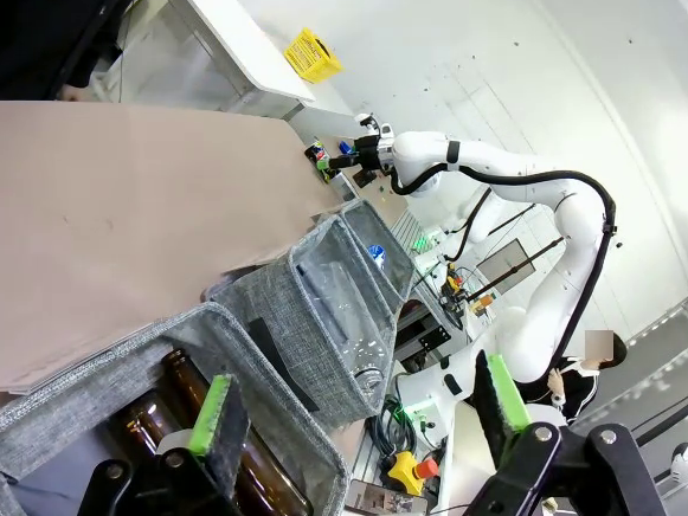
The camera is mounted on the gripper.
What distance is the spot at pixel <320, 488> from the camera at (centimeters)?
38.6 cm
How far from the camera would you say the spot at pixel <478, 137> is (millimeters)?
3081 mm
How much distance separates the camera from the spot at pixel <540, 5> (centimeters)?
264.4 cm
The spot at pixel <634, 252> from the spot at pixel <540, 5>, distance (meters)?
2.074 m
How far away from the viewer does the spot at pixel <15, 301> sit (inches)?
10.7 in
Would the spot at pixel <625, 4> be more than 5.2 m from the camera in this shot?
No
